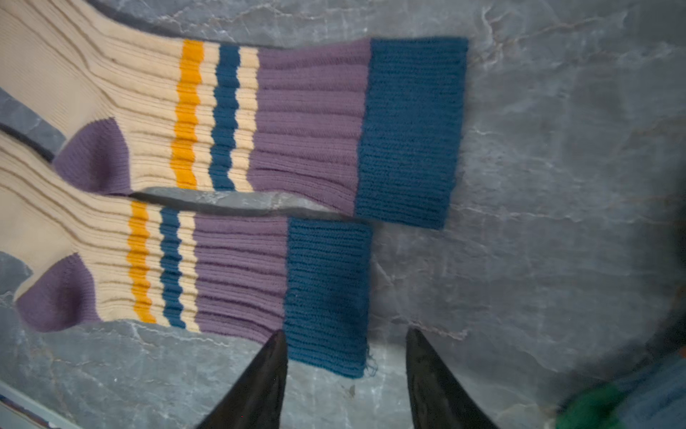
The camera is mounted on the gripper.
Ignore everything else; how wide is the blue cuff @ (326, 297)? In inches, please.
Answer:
About 1.7 inches.
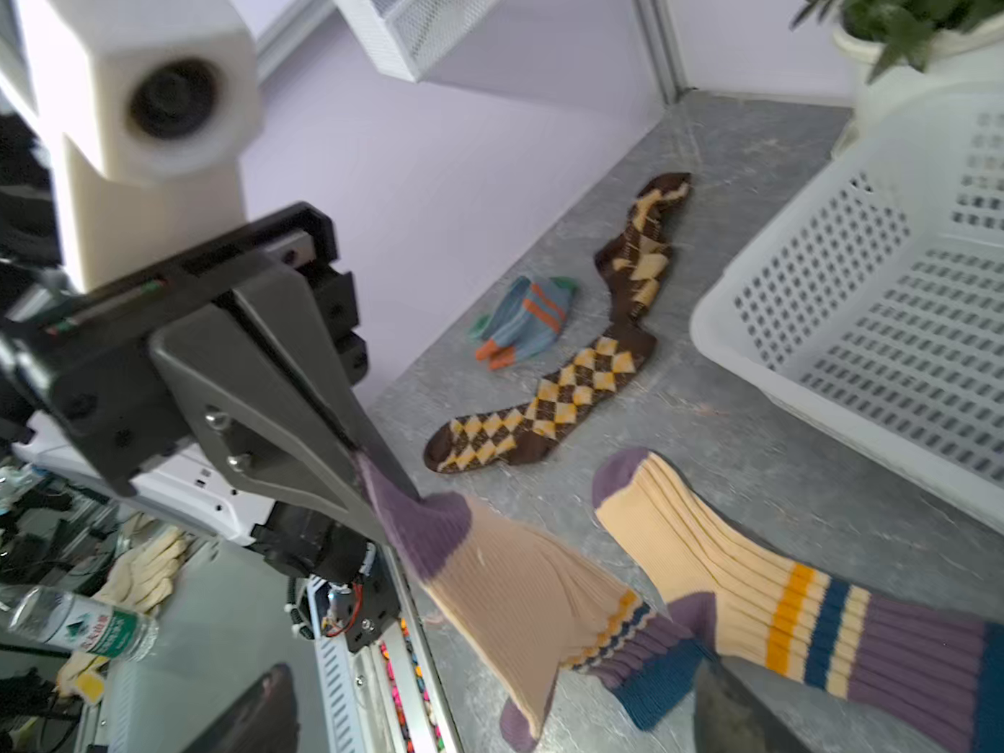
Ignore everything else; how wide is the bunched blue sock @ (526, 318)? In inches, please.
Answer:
About 3.2 inches.
